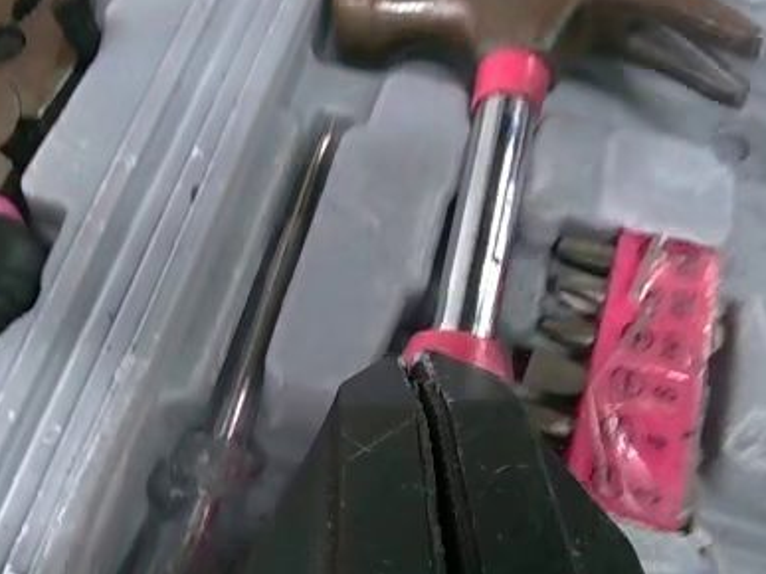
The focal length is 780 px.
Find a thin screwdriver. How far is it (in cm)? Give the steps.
Position in the image: (194, 545)
Opposite edges: (176, 449), (258, 471)
Apparent span = √((258 − 176)² + (471 − 449)²) = 85 px
Actual span ≈ 1.2 cm
Distance = focal length × actual span ÷ apparent span = 780 × 1.2 ÷ 85 = 11.0 cm
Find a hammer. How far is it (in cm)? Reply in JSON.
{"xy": [517, 10], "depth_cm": 13.3}
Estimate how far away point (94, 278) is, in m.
0.113
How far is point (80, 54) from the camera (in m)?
0.135
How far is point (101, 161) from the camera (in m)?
0.124
